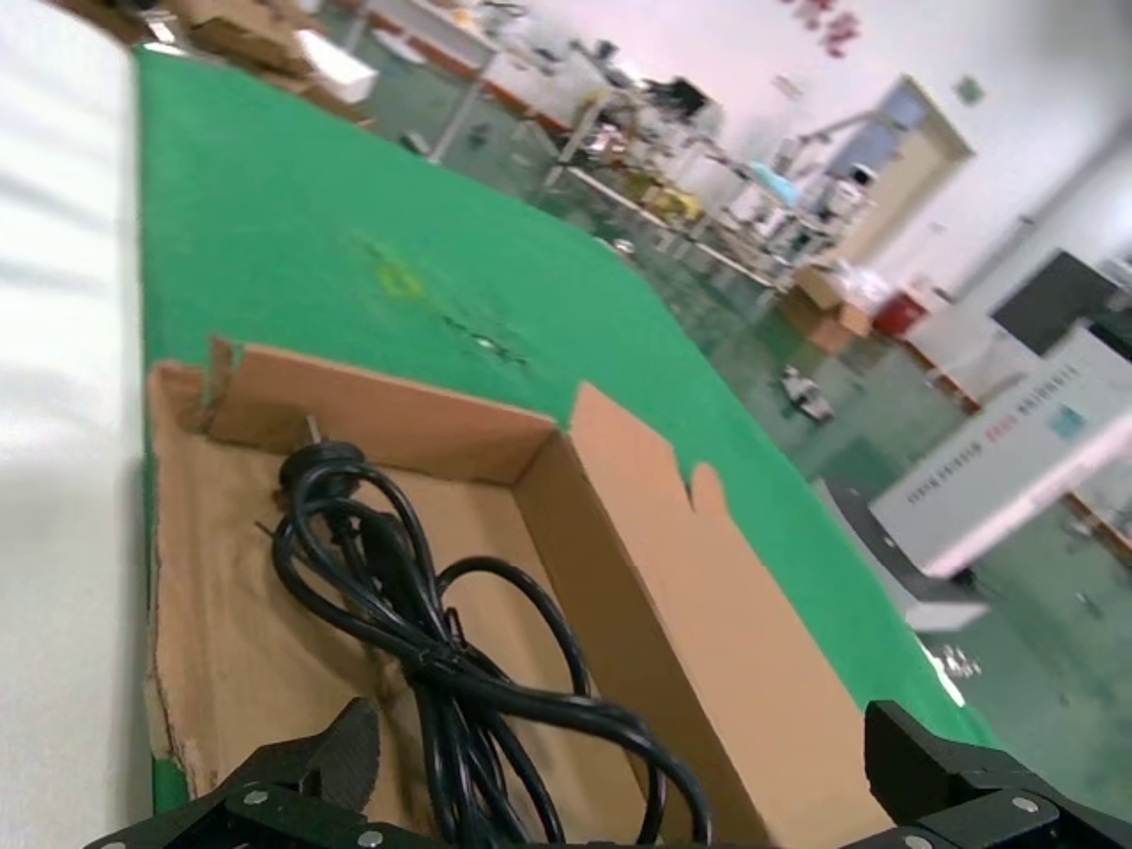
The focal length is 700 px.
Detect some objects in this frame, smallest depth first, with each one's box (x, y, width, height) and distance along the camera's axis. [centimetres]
black power cable: [272, 442, 441, 403], 29.1 cm
open cardboard box: [149, 343, 741, 504], 34.9 cm
brown cardboard box: [168, 0, 143, 76], 137.4 cm
white machine cabinet: [872, 327, 260, 251], 200.0 cm
brown cardboard box: [778, 267, 94, 87], 545.4 cm
black monitor: [992, 251, 126, 105], 552.4 cm

